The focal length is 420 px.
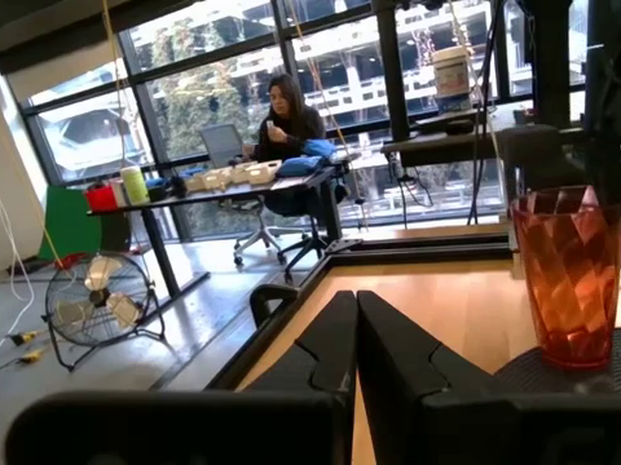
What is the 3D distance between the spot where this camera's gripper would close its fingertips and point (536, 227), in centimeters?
31.1

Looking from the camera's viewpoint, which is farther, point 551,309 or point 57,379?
point 57,379

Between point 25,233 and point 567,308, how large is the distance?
540.1 centimetres

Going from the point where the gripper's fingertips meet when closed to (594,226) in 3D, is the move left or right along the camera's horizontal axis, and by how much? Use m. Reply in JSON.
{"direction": "right", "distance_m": 0.219}

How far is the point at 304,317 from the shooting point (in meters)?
0.615

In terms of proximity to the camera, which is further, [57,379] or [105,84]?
[105,84]

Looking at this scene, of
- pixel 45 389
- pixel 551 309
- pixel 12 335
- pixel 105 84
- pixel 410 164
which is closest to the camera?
pixel 551 309

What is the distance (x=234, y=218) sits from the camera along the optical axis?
3857mm

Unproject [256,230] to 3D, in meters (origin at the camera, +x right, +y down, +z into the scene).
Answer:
(-0.460, -0.016, 3.609)

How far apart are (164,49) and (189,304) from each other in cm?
228.1

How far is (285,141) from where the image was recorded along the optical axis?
2.583 metres

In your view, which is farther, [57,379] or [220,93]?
[220,93]

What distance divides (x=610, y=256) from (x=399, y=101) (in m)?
0.827

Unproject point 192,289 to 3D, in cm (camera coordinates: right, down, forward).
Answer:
(-90.3, 44.0, 320.5)

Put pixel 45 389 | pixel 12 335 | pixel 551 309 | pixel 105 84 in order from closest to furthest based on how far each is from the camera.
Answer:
pixel 551 309 → pixel 45 389 → pixel 12 335 → pixel 105 84

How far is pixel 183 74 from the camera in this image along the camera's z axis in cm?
371.3

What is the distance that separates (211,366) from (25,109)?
3967 millimetres

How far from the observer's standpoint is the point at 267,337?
565 millimetres

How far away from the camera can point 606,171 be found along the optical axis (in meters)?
0.336

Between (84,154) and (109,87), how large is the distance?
2.640ft

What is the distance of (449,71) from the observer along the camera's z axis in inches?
51.70

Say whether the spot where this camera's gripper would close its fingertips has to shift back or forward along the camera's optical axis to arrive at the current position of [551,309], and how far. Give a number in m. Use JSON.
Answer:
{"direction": "forward", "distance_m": 0.271}

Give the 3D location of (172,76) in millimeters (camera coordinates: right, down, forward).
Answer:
(-1231, -1393, 3760)

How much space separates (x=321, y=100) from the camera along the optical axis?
132.74 inches

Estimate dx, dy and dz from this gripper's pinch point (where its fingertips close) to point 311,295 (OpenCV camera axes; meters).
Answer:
(-0.011, 0.082, 0.571)

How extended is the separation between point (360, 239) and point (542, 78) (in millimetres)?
402

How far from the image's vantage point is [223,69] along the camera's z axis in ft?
11.681
